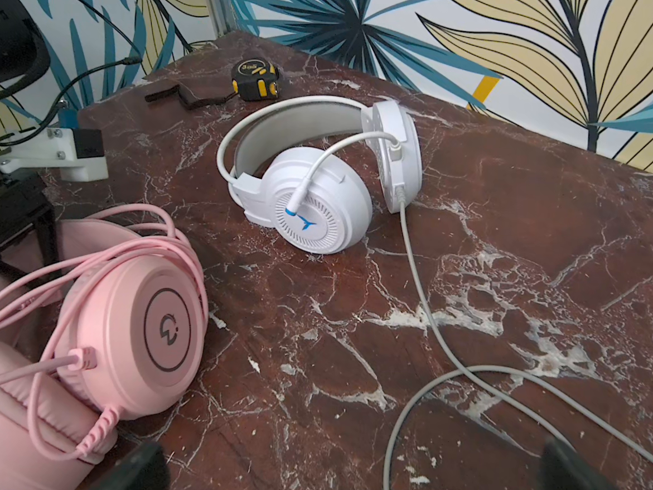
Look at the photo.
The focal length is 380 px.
Input: Would it be a mistake to describe the pink over-ear headset at [126, 339] as being to the left of the white headset at [308, 197] in this photo?
1: no
2: yes
Output: 1
Input: Which side of the pink over-ear headset at [126, 339] do I put my fingers on to slide it closer to the gripper, right or left, in the camera view?
1: left
2: right
Output: 1
Input: A scanner reads this picture one horizontal line at a time, beginning with the top line. Which of the white headset at [308, 197] or the pink over-ear headset at [126, 339] does it reach first?
1: the white headset
2: the pink over-ear headset
Output: 1
